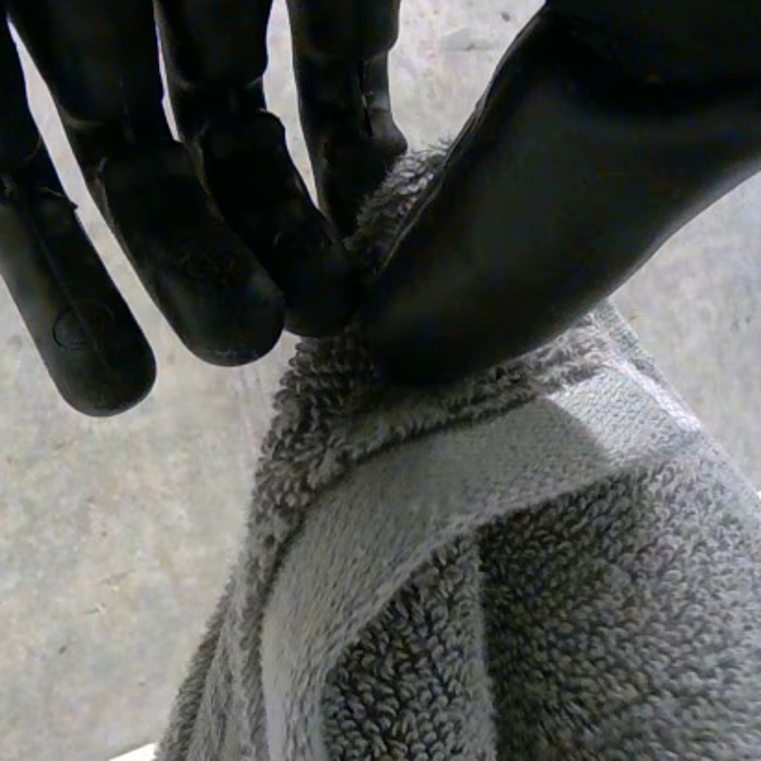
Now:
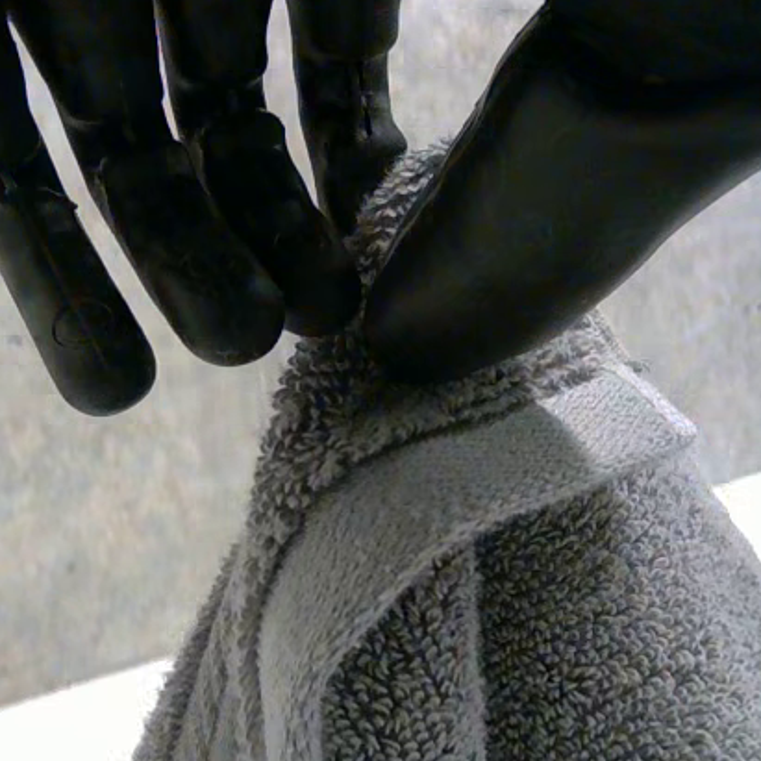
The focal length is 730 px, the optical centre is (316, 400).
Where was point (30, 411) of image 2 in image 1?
[11, 490]
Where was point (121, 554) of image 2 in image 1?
[114, 630]
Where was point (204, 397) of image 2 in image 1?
[192, 459]
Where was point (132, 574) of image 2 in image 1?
[127, 650]
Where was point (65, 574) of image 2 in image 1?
[57, 656]
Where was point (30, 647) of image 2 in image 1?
[25, 735]
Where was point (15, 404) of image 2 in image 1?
out of view
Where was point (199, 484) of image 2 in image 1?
[190, 550]
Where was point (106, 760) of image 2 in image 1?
out of view
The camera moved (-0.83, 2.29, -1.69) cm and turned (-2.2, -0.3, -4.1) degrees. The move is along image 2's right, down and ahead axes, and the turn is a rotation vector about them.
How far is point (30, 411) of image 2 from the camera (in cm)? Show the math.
Same point in image 1: (11, 490)
Lens distortion: small
With the camera's turn undone = (11, 490) rotated by (2.2, 0.3, 4.1) degrees = (12, 440)
Shift in y = 440 - 411 = 29 px
Pixels from centre = 440 - 400 = 40 px
Depth = (focal length * move down - pixels from centre * move ahead) / shift = (730 * 2.29 - 40 * (-1.69)) / 29 = (1671.7 - (-67.6)) / 29 = 1739.3 / 29 = 60.0 cm
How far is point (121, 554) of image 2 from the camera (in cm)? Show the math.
Same point in image 1: (114, 630)
Lens distortion: small
With the camera's turn undone = (114, 630) rotated by (2.2, 0.3, 4.1) degrees = (106, 585)
Shift in y = 585 - 554 = 31 px
Pixels from centre = 585 - 400 = 185 px
Depth = (focal length * move down - pixels from centre * move ahead) / shift = (730 * 2.29 - 185 * (-1.69)) / 31 = (1671.7 - (-312.65)) / 31 = 1984.35 / 31 = 64.0 cm
